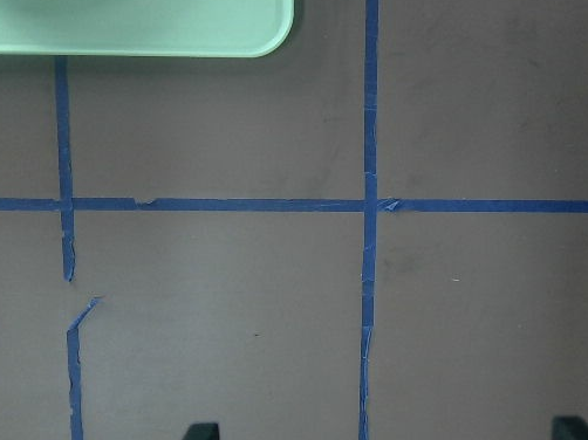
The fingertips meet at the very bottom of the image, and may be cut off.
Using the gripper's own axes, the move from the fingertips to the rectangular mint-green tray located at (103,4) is 19.5 cm left, 20.7 cm up and 27.0 cm forward.
